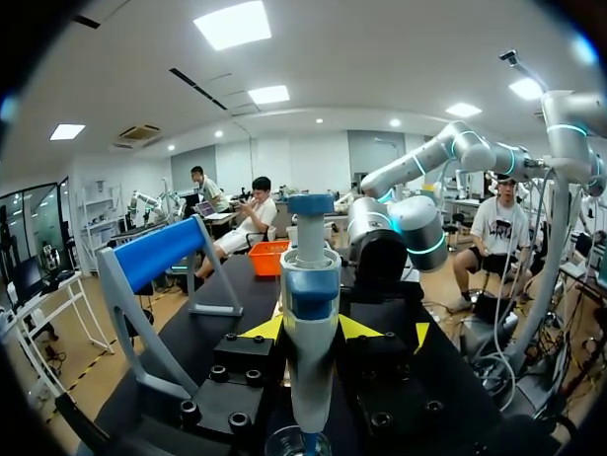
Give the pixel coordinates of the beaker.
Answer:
(297,448)

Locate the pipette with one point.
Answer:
[310, 319]

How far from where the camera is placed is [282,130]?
4978 mm

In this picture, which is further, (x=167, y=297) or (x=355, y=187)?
(x=355, y=187)

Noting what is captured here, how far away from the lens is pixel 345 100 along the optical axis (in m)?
3.355

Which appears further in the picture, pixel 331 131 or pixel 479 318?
pixel 331 131

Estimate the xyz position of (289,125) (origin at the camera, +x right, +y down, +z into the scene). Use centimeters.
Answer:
(-33.9, -244.3, 458.4)

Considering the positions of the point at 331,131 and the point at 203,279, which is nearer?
the point at 203,279

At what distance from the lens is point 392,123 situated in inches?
174.17

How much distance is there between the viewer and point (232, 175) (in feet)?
18.215

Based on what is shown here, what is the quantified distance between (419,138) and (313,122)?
3.309m

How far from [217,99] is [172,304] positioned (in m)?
3.025

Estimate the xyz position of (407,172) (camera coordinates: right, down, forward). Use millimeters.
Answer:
(380, -210, 689)

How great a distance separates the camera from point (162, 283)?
219.4cm

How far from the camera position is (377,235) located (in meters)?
0.272

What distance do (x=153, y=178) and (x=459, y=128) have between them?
6559 millimetres

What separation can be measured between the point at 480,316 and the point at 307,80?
10.931ft

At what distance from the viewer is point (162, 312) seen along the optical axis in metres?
1.706

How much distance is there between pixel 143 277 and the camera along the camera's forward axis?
0.241 metres
